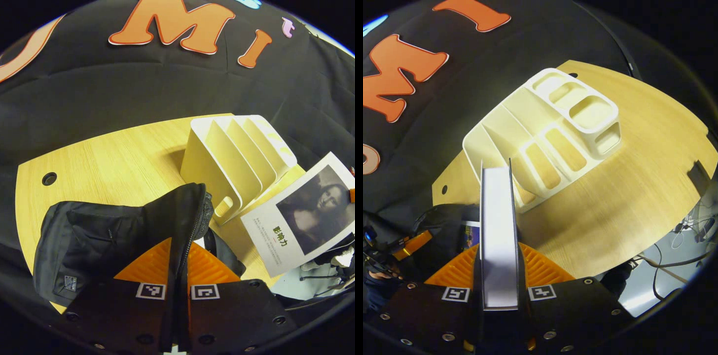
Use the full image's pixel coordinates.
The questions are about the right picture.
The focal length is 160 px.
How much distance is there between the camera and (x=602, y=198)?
34.5 centimetres

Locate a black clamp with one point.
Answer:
[698,175]

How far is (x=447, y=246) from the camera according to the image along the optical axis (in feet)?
1.119

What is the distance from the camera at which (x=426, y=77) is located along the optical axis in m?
0.323

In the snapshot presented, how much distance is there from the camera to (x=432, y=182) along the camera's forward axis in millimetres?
796

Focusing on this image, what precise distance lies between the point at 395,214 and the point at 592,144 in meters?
1.270

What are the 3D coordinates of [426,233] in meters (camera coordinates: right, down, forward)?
(-0.266, 0.158, 0.286)

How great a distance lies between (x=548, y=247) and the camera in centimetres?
36.2

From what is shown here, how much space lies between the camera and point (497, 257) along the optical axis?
4.28 inches

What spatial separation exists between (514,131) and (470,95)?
0.286 metres

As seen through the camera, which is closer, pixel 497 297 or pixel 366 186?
pixel 497 297

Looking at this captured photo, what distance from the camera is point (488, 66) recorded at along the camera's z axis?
428 mm

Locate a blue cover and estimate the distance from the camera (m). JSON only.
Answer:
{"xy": [471, 235], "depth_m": 0.429}

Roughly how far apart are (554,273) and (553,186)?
333 millimetres

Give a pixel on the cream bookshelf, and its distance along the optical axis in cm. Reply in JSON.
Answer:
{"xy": [541, 142], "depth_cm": 48.5}

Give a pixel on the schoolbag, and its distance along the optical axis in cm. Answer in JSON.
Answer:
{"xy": [438, 222], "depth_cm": 33.6}

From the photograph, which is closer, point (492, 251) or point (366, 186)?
point (492, 251)

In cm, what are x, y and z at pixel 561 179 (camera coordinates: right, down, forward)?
(5.4, 0.6, 41.3)

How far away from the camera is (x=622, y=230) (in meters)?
0.297

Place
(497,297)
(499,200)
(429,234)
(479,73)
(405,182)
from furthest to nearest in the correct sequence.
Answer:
(405,182)
(479,73)
(429,234)
(499,200)
(497,297)

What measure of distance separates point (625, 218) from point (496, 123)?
415 millimetres
